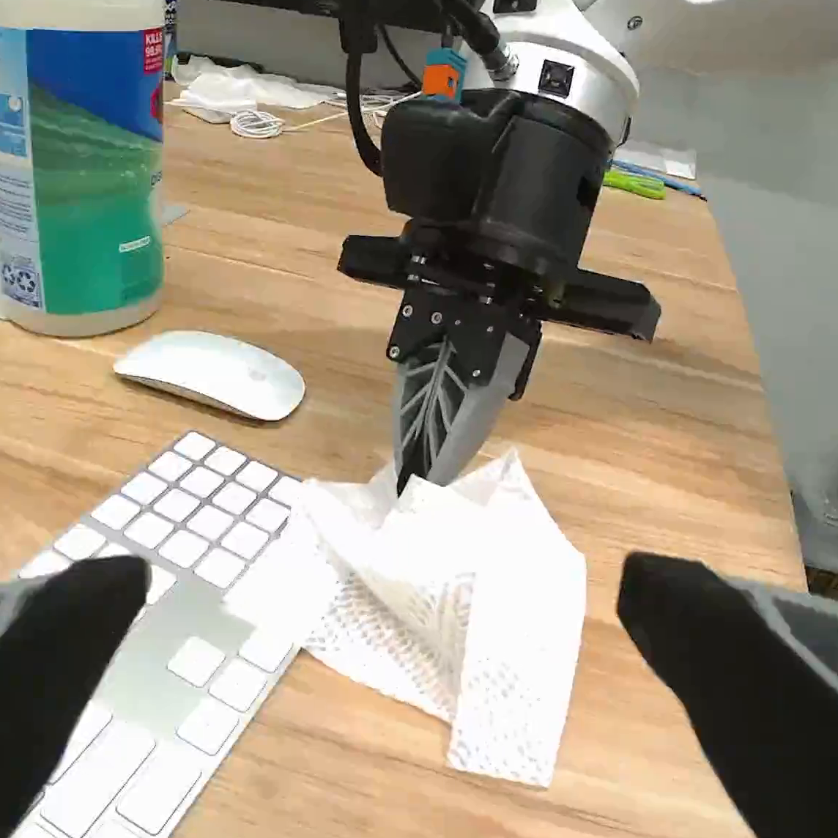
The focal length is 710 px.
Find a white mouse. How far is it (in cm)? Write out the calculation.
Location: (210, 368)
Edges: (138, 345), (303, 397)
Size in pixels = √((303 - 138)² + (397 - 345)²) = 173 px
True size ≈ 10.4 cm
Depth = focal length · true size / size in pixels = 710 · 10.4 / 173 = 42.7 cm
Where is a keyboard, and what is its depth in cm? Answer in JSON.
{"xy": [191, 672], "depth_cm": 25.3}
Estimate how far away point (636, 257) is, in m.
0.710
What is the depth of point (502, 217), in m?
0.271
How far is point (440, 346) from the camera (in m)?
0.295
